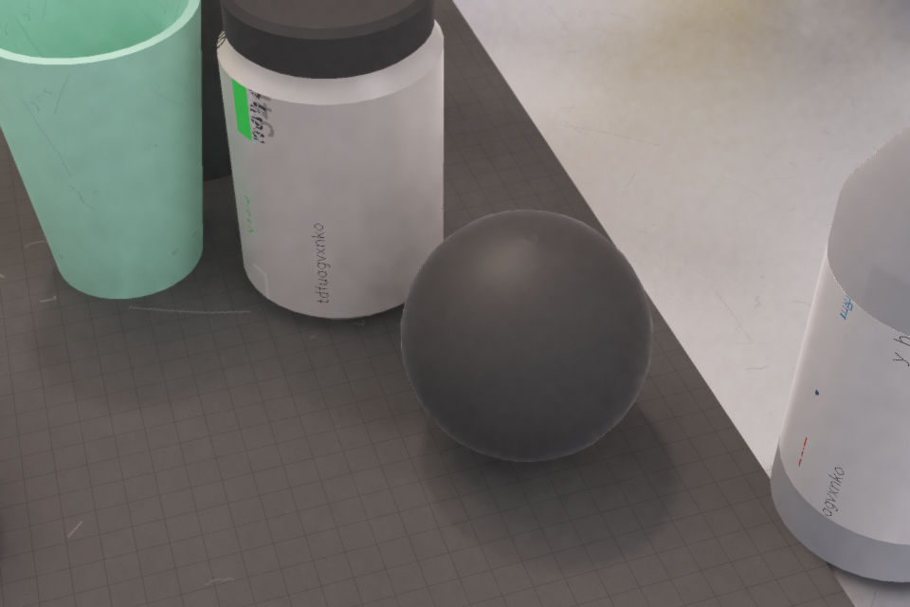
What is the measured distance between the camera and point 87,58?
1.160ft

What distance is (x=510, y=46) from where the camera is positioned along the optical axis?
0.54 meters

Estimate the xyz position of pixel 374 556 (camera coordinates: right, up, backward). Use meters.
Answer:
(-0.021, -0.065, -0.345)

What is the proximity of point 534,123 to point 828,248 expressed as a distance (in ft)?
0.65

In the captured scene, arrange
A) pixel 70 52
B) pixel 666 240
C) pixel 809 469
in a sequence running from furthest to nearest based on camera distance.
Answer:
pixel 666 240
pixel 70 52
pixel 809 469

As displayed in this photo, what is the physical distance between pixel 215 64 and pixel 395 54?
104 millimetres

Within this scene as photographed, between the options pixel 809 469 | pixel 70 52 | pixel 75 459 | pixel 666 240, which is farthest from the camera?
pixel 666 240

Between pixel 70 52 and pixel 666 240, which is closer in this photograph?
pixel 70 52

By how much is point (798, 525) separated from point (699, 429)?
4.3 cm

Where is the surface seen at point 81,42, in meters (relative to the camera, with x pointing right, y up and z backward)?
(-0.114, 0.080, -0.412)

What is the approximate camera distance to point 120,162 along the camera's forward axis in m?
0.38

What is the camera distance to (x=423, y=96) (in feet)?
1.21

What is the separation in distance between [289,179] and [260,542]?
0.324ft

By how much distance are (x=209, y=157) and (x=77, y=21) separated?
0.07 meters

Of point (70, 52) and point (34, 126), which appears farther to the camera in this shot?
point (70, 52)

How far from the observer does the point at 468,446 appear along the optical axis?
351mm

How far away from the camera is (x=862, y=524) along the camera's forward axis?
13.01 inches

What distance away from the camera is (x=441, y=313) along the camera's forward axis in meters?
0.34

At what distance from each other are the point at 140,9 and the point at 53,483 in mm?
144

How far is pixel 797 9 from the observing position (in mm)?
559

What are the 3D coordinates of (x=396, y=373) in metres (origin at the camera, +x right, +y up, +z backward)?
(-0.017, -0.020, -0.395)

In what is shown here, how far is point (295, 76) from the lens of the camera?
0.35 metres
